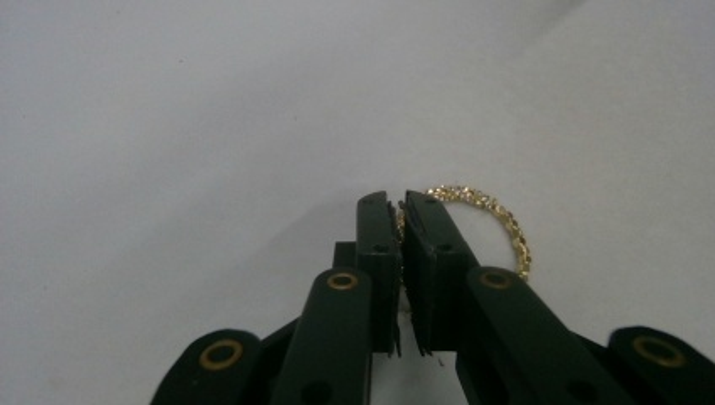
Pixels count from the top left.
Question: Which sits in front relative to the camera, the surface at (375, 382) or the surface at (301, 169)?
Answer: The surface at (375, 382)

Question: Along the viewing direction, how far away is the surface at (606, 17)? [metres]
Answer: 0.158 meters

Question: What distance separates the surface at (88, 46) from the camera? [metres]
Answer: 0.144 meters

Question: I want the depth gap: how far behind the surface at (135, 257) is the surface at (690, 68)? [metres]
Answer: 0.036 meters

